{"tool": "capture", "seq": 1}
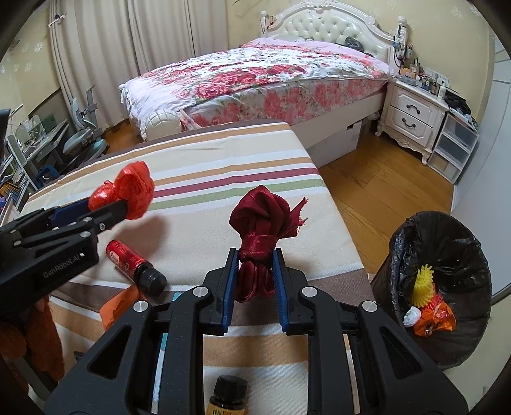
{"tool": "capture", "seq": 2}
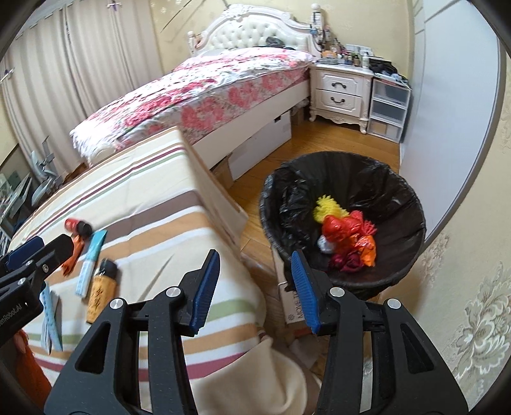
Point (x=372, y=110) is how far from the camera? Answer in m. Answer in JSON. {"estimate_m": 1.297}
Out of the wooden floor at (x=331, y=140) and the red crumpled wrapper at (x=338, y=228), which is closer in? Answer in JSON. {"estimate": "red crumpled wrapper"}
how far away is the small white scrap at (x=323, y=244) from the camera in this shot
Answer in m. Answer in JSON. {"estimate_m": 0.336}
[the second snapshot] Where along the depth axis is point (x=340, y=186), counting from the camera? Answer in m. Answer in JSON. {"estimate_m": 0.382}
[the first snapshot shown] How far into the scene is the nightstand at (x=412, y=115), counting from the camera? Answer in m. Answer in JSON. {"estimate_m": 1.037}
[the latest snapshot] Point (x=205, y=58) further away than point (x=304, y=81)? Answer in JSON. {"estimate": true}
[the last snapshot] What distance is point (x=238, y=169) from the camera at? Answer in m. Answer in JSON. {"estimate_m": 1.189}
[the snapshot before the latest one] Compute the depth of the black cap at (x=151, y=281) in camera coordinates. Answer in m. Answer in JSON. {"estimate_m": 0.128}
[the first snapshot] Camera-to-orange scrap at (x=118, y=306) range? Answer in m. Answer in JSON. {"estimate_m": 0.111}
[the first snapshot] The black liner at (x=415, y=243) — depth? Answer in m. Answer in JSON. {"estimate_m": 0.234}
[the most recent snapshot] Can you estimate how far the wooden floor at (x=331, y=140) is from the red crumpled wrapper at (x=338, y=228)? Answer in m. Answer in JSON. {"estimate_m": 1.339}
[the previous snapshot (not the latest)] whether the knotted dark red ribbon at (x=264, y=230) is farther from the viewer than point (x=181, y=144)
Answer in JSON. {"estimate": false}
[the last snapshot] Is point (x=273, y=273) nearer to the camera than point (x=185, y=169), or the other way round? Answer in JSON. {"estimate": "point (x=185, y=169)"}
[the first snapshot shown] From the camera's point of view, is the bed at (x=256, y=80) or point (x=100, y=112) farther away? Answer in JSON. {"estimate": "point (x=100, y=112)"}
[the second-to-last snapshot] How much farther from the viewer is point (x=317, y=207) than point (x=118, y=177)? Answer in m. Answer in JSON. {"estimate_m": 0.042}
